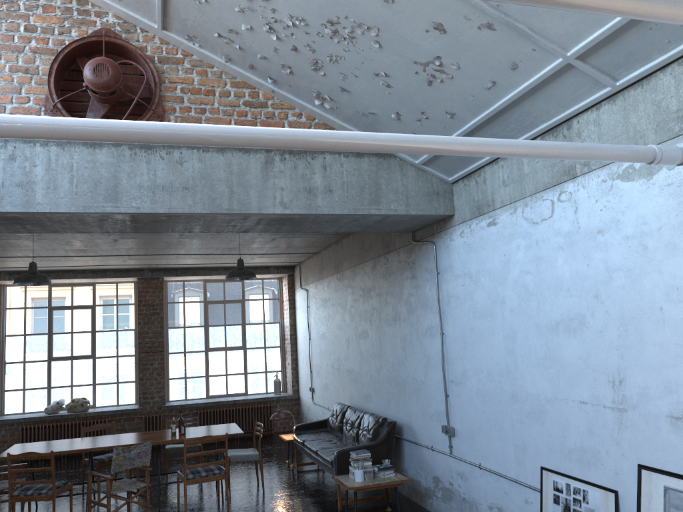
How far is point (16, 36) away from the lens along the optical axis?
5530 millimetres

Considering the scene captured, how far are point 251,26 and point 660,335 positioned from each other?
13.2ft

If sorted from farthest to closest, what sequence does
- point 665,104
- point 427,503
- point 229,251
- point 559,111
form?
point 229,251 > point 427,503 > point 559,111 > point 665,104

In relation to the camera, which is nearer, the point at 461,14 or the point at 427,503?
the point at 461,14

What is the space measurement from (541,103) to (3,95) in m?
4.74

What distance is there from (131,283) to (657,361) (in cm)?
1239

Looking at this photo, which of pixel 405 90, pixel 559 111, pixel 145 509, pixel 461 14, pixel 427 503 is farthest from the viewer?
pixel 145 509

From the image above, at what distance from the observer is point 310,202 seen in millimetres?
6022

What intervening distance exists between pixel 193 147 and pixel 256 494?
5.19 metres

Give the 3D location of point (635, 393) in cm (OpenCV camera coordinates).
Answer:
(201, 94, 404)

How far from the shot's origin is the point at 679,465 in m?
3.71

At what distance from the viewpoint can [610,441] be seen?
427 centimetres

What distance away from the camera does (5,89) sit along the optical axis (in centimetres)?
544

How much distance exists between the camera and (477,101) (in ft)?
16.1

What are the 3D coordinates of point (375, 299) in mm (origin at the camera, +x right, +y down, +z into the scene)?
(509, 660, 8938)

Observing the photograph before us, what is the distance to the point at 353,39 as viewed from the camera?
4.76 m

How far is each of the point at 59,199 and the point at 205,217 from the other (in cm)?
132

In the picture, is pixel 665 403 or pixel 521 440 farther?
pixel 521 440

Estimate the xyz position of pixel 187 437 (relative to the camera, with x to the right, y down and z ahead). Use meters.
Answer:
(-2.12, 2.51, 8.16)

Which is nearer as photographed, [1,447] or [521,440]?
[521,440]

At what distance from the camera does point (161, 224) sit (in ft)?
20.1

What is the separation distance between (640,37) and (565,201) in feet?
4.62

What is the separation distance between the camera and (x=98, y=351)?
13642 mm
